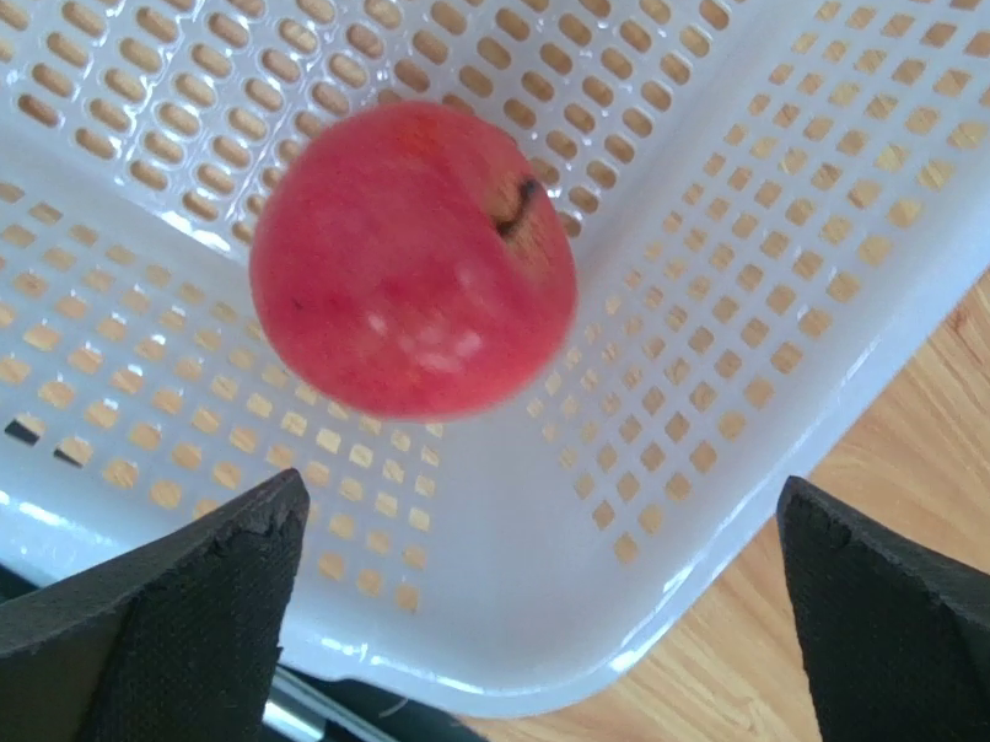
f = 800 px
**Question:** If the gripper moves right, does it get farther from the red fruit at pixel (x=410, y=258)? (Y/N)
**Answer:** Y

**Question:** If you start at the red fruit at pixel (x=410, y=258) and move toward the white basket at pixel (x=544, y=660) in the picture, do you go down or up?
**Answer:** down

